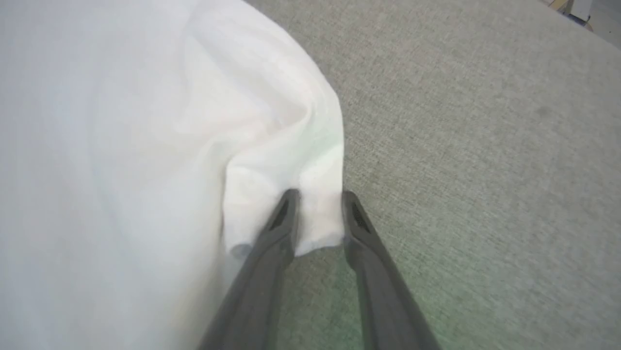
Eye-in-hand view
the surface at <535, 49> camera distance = 107 mm
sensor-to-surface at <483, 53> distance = 107 mm
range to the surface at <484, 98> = 103 mm
